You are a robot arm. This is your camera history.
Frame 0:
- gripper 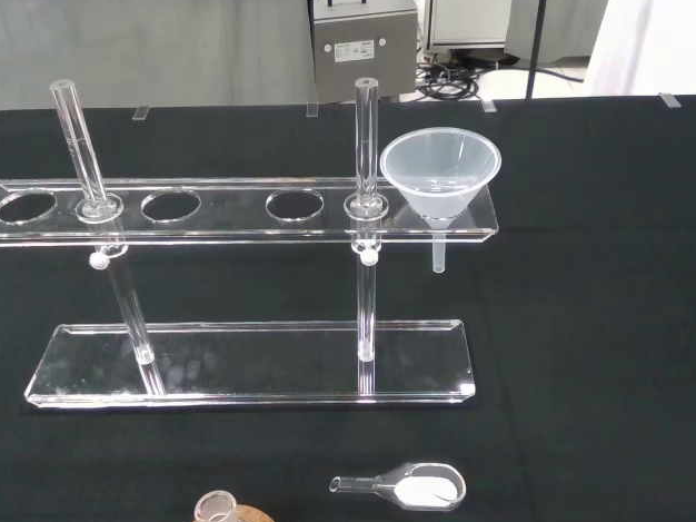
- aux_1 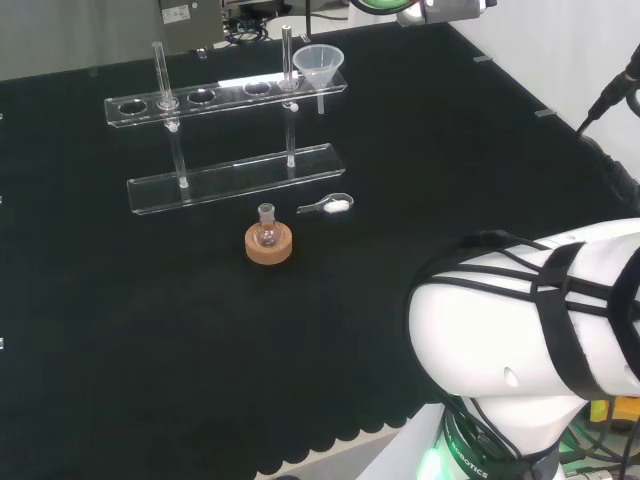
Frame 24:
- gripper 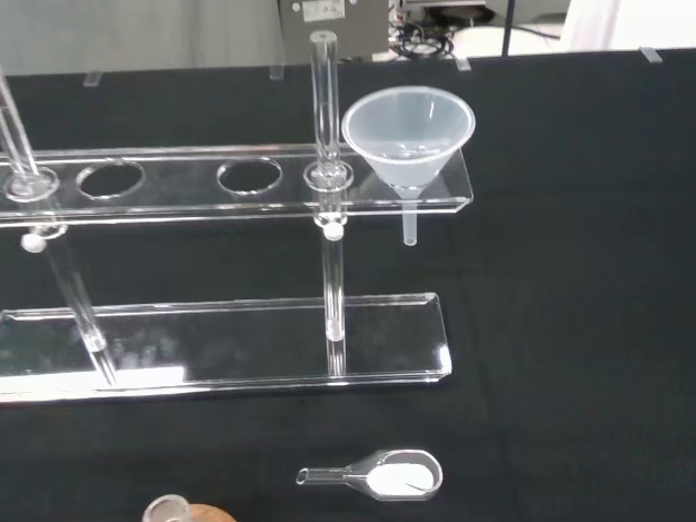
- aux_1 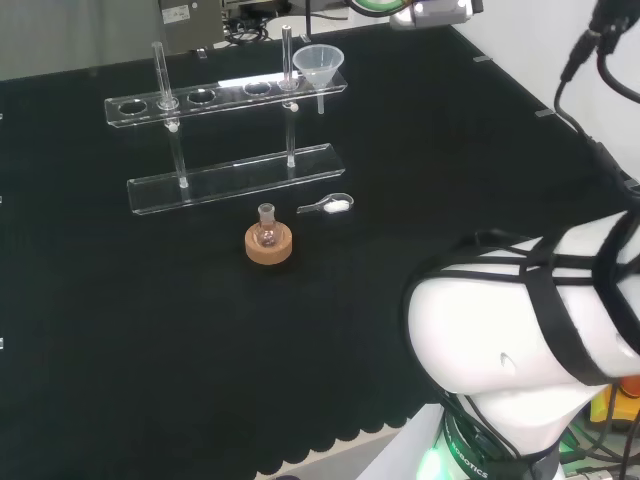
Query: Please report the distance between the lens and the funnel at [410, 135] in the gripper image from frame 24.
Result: 490 millimeters
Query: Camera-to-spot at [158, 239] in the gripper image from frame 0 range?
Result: 513 millimeters
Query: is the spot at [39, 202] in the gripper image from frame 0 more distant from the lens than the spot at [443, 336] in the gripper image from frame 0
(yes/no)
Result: no
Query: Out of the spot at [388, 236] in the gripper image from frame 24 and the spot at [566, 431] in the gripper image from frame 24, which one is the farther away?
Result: the spot at [388, 236] in the gripper image from frame 24
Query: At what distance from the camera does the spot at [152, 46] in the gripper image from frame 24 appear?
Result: 1617 millimeters
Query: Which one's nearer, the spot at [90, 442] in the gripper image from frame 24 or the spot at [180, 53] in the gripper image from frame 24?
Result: the spot at [90, 442] in the gripper image from frame 24
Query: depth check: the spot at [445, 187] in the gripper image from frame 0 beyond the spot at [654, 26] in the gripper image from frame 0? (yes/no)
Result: no
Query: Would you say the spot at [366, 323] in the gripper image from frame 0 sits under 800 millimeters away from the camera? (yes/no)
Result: yes
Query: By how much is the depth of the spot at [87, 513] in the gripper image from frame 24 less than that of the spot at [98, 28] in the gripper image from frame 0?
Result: 1086 millimeters
